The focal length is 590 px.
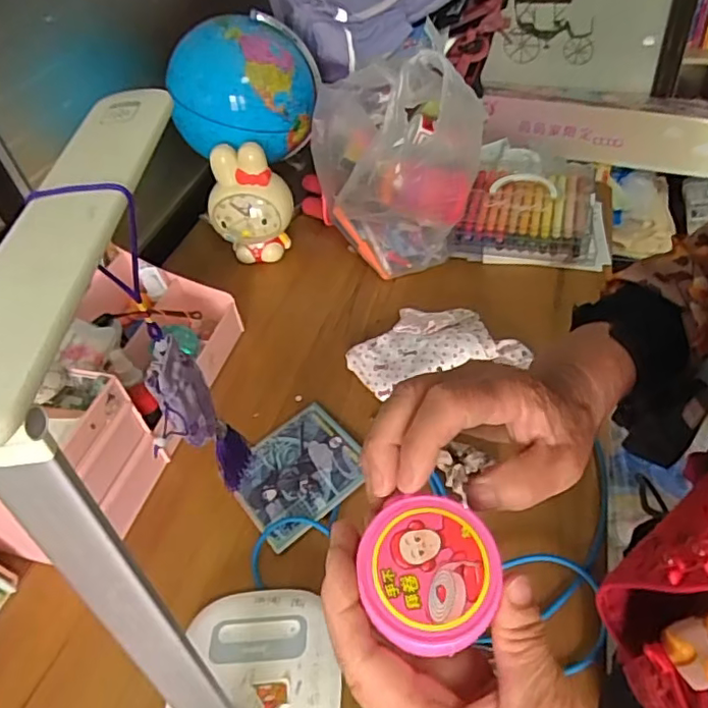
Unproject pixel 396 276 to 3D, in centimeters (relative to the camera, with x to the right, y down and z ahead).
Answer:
(6.5, -11.8, 87.8)

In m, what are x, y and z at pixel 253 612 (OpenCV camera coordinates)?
(-0.092, 0.236, 0.574)

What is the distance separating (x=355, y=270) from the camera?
35.96 inches

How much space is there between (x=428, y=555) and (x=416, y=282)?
2.114 ft

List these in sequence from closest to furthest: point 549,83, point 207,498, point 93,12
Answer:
1. point 207,498
2. point 93,12
3. point 549,83

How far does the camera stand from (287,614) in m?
0.566

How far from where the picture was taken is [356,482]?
0.665 metres

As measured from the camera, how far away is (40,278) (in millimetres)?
265

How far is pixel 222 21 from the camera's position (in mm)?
799

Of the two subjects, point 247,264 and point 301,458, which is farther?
point 247,264

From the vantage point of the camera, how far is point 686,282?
0.364 m

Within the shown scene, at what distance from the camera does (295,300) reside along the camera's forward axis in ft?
2.986

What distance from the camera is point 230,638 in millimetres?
560

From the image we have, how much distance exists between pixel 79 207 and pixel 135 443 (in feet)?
1.287

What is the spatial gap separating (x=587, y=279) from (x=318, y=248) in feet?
1.396

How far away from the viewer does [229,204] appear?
865 mm

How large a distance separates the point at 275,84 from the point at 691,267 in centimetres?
65.4

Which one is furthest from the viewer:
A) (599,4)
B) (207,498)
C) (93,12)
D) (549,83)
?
(549,83)

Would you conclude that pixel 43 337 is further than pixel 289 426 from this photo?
No

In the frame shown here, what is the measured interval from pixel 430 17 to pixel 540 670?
3.315 feet

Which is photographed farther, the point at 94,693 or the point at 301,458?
the point at 301,458

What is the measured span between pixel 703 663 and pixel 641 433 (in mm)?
144

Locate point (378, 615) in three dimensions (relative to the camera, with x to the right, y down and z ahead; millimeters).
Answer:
(11, 105, 251)
